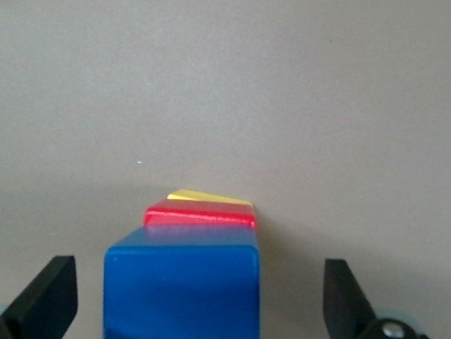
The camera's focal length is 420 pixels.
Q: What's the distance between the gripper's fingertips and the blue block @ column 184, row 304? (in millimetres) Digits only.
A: 22
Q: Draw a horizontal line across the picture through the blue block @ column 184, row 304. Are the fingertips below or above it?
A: above
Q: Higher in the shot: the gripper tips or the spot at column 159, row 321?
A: the gripper tips
